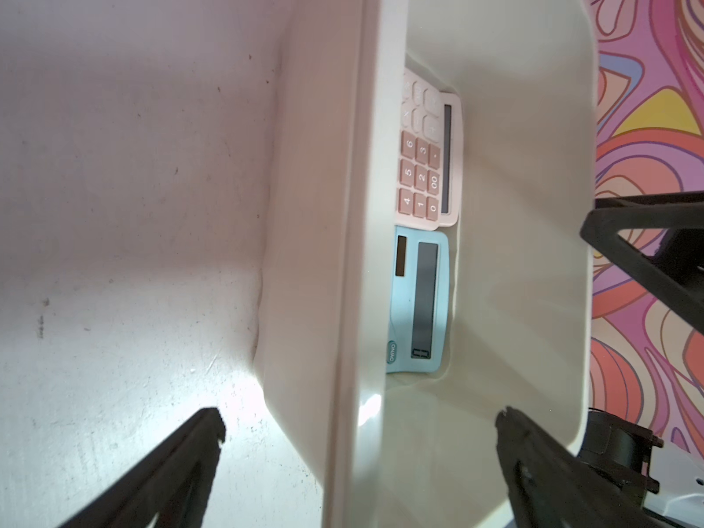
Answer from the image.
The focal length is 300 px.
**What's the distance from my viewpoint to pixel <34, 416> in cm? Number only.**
14.5

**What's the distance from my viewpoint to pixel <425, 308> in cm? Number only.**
26.2

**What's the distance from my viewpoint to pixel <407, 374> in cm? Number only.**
25.9

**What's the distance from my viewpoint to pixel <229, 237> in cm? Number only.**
19.6

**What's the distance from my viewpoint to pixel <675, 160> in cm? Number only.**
49.7

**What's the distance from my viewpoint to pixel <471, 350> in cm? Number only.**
26.5

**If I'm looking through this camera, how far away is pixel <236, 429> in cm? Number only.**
20.1

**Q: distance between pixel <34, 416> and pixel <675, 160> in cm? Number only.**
82.8

